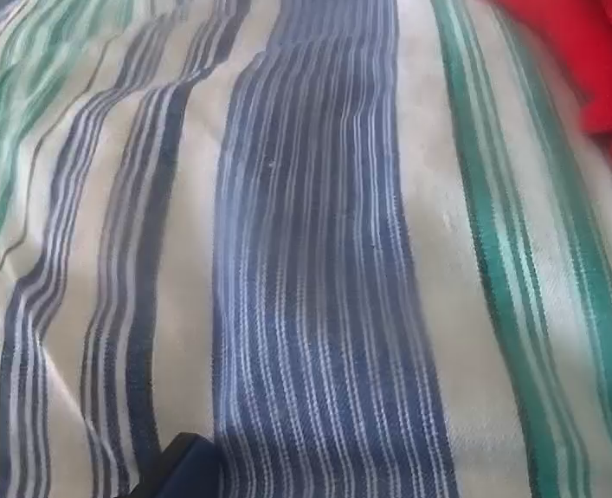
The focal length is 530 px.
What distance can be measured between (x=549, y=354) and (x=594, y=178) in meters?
0.050

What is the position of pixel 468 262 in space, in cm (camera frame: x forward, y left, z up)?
(11.2, -3.5, -0.3)

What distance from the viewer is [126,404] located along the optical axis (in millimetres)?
110

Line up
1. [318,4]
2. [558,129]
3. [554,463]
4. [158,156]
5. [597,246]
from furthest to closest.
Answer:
1. [318,4]
2. [158,156]
3. [558,129]
4. [597,246]
5. [554,463]

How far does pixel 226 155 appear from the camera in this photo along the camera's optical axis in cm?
15.1

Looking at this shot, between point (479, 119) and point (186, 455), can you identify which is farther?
point (479, 119)

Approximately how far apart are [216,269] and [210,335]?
1.7 cm

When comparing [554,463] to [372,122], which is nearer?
[554,463]

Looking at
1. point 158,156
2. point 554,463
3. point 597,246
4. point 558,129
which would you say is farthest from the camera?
point 158,156

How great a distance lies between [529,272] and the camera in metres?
0.106

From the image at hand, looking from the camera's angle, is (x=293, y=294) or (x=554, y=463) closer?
(x=554, y=463)

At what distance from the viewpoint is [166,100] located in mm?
176

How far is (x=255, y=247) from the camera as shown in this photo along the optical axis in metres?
0.128

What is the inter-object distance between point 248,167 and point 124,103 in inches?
2.76

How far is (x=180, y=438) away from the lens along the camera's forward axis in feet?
0.331

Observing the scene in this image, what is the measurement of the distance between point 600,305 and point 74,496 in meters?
0.119

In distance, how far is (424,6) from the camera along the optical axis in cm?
18.4

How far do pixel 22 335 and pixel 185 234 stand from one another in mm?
53

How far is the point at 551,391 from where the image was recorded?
0.090 metres

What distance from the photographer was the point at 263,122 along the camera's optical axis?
157 millimetres

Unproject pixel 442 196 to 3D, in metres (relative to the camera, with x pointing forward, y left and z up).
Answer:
(0.124, -0.032, 0.013)

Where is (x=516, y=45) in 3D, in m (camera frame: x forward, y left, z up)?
(0.154, -0.064, 0.067)

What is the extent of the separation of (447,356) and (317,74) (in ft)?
0.353
